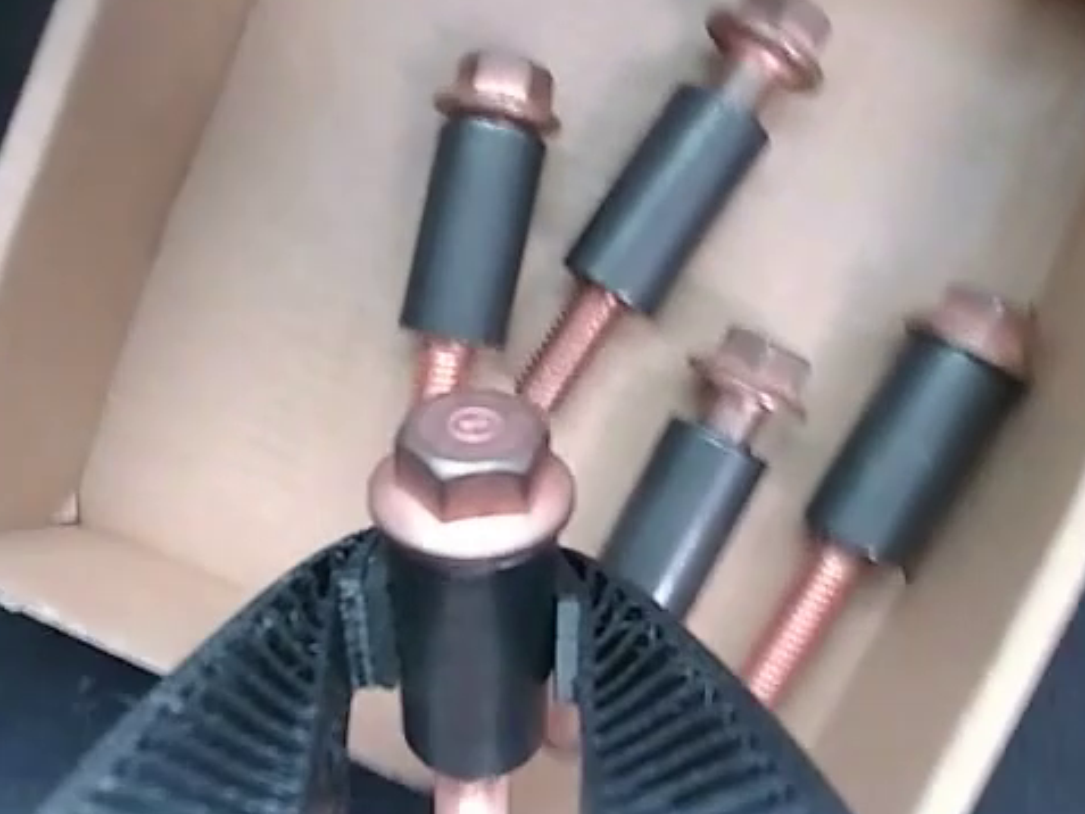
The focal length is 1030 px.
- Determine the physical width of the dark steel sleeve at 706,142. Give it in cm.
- About 1.5 cm, judging by the image.
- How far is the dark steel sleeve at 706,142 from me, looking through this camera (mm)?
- The camera is 156 mm from the dark steel sleeve at 706,142.
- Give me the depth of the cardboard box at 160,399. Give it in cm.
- Somewhere near 17.9 cm.
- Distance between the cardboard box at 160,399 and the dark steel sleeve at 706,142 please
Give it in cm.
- Just about 10.0 cm.
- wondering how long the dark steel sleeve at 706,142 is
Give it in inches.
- 1.3 in, roughly.
